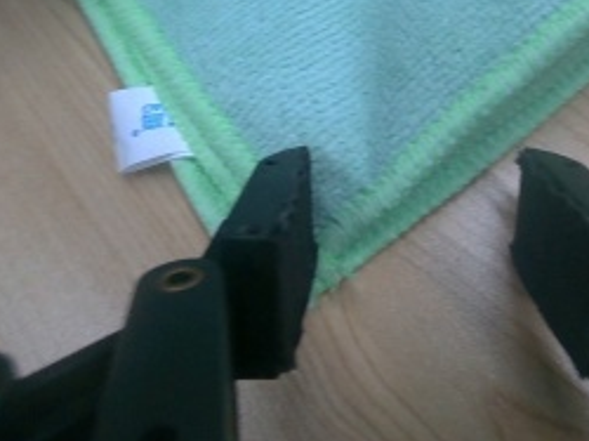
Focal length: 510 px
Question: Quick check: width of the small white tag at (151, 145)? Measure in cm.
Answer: 1.3

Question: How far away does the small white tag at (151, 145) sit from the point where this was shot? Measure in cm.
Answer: 12.5

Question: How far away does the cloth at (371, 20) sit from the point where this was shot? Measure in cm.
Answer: 12.2

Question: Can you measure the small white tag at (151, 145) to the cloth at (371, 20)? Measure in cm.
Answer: 6.1

